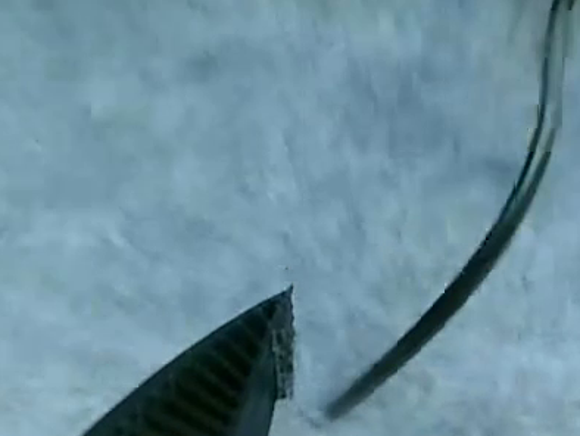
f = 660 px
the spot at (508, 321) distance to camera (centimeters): 15.0
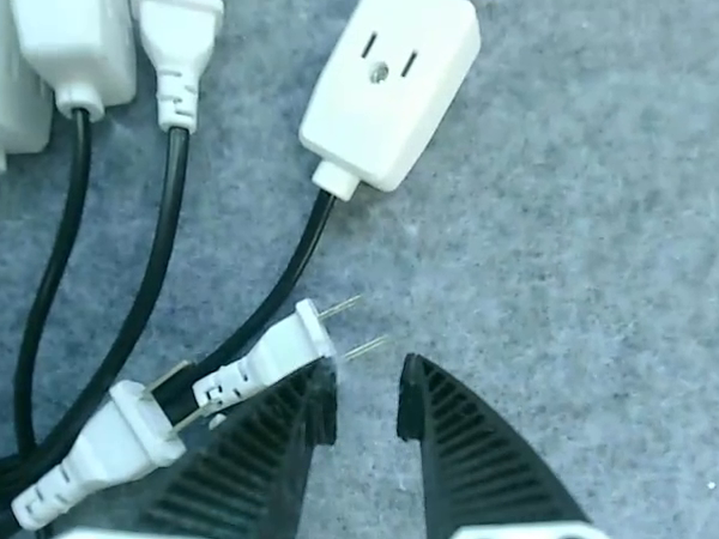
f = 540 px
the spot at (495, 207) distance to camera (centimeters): 14.9
